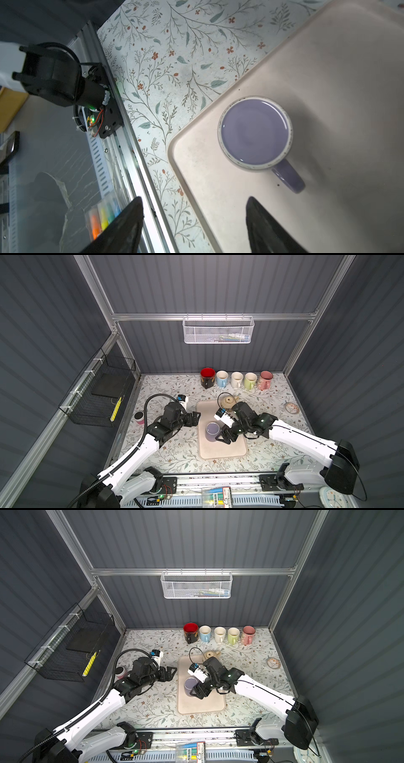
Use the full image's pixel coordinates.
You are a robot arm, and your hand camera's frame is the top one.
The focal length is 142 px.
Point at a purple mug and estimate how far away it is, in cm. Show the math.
Position in the image: (255, 131)
Edge pixels: (254, 170), (282, 109)
Size in pixels = √((282 − 254)² + (170 − 109)²) = 67 px
Real size ≈ 6.0 cm
Distance from the camera = focal length × real size ÷ size in pixels = 142 × 6.0 ÷ 67 = 12.7 cm
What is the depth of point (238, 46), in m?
0.266
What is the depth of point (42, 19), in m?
0.428
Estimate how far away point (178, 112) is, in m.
0.286
